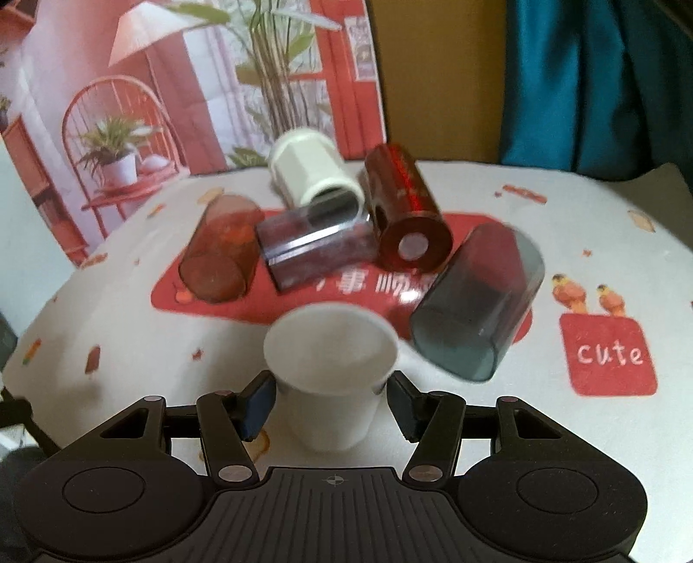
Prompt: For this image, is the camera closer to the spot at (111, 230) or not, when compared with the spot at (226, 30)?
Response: No

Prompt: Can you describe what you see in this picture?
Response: A black two-fingered gripper is around a white cup on a white patterned surface, with several other cups and cylindrical containers lying behind it, a backdrop picturing a room, and a teal curtain.

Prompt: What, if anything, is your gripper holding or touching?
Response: My gripper has a white cup between its fingers.

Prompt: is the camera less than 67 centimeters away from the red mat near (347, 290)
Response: Yes

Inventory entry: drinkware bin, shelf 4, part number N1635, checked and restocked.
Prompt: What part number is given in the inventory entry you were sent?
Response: The part number is N1635.

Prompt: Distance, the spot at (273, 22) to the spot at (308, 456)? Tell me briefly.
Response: About 72.3 centimeters.

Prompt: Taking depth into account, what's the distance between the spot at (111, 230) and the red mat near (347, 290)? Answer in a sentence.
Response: That's roughly 97.9 centimeters.

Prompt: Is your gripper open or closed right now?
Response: It is partly open, with its fingers apart on either side of an object.

